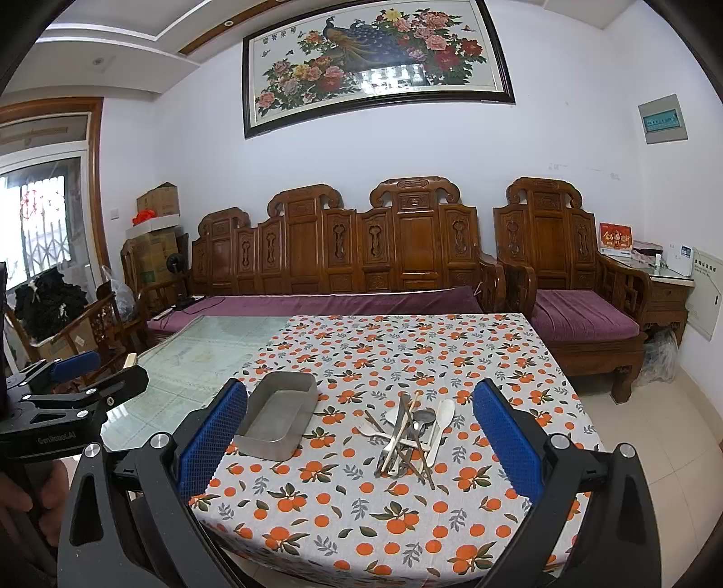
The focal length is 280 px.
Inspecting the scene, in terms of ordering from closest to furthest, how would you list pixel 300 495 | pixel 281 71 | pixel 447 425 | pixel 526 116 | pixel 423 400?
pixel 300 495
pixel 447 425
pixel 423 400
pixel 526 116
pixel 281 71

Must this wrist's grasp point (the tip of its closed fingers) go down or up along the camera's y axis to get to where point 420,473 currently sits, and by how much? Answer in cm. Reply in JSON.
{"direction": "down", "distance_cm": 22.5}

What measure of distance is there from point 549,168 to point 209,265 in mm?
2480

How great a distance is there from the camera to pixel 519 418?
8.2 cm

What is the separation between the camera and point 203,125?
166.8 cm

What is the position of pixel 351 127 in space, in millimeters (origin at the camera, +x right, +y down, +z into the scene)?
(-54, -1102, 1475)

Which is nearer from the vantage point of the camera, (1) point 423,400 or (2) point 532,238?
(1) point 423,400

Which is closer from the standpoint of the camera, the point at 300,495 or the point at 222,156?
the point at 300,495

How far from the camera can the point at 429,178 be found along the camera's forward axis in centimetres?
145.0

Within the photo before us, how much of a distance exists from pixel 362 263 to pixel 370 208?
346mm

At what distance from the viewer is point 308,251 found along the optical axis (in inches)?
67.38

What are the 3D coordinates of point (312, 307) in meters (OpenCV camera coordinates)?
(-0.252, 0.011, 1.463)

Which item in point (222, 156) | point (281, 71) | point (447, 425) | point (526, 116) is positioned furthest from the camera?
point (222, 156)

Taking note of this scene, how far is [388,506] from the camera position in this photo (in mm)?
320

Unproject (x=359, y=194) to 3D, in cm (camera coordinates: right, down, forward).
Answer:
(0.0, -67.3, 160.7)

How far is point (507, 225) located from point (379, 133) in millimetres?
925

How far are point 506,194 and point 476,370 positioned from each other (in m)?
1.24

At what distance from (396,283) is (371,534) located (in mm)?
1387

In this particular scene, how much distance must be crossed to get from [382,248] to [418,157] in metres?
0.59

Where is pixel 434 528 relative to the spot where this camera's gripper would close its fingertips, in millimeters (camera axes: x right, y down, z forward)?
(98, 261, 144)

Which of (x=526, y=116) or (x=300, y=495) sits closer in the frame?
(x=300, y=495)

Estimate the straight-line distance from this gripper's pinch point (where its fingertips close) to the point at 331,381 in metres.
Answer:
0.54

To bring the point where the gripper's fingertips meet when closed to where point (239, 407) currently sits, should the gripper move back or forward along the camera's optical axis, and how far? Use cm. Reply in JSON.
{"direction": "back", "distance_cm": 2.5}

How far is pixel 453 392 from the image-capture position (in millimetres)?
548

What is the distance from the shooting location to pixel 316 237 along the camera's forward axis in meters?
1.69

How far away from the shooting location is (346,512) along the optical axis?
317mm

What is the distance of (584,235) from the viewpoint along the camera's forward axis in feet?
4.02
